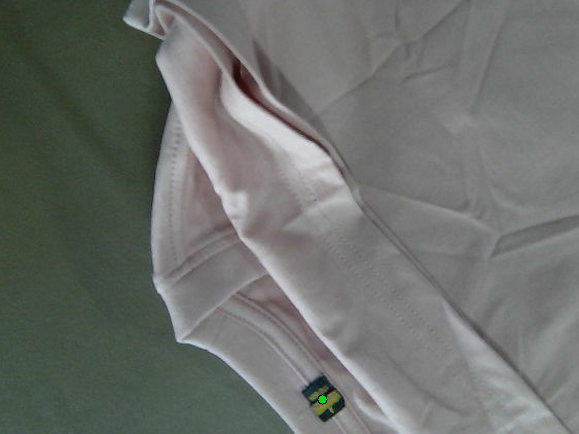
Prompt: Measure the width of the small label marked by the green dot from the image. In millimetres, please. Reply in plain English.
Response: To fit around the small label marked by the green dot, the fingers should spread 12 millimetres.

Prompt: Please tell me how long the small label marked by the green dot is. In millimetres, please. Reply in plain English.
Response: Along its longest axis, the small label marked by the green dot measures 17 millimetres.

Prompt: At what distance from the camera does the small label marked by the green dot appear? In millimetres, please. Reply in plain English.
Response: Judging by eye, the small label marked by the green dot is 193 millimetres from the camera.

